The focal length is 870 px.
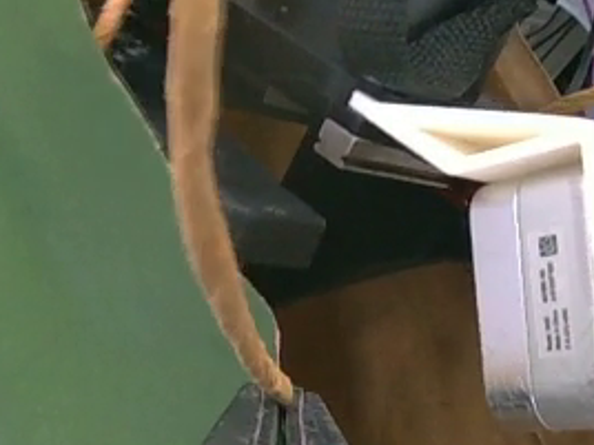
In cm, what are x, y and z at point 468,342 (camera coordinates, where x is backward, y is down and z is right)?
(-26.7, 3.7, 5.3)

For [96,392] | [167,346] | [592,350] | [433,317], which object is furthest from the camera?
[433,317]

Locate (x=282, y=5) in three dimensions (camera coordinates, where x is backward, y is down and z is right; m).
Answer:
(-0.191, -0.046, -0.003)

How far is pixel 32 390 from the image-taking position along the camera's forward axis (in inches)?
8.21

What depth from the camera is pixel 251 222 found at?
0.152 m

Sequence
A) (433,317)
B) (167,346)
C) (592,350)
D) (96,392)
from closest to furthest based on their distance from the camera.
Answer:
(592,350), (167,346), (96,392), (433,317)

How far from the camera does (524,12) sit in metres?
0.183

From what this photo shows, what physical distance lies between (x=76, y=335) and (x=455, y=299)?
129 mm

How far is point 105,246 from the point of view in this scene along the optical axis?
178 millimetres

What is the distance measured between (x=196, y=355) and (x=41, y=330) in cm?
6.8

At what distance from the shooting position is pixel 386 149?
0.163 metres

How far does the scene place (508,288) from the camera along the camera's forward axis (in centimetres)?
13.8

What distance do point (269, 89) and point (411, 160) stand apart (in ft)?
0.116

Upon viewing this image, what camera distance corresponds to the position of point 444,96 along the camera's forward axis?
0.172m

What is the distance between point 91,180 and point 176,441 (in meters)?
0.058

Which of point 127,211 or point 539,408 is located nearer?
point 539,408

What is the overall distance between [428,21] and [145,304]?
0.077m

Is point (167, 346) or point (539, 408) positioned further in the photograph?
point (167, 346)

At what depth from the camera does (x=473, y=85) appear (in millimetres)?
180

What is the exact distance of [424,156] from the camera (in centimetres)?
15.2

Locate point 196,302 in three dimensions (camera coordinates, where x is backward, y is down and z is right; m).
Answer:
(-0.153, 0.014, -0.018)

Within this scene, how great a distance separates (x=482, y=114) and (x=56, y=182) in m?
0.097

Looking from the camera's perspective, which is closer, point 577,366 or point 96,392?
point 577,366
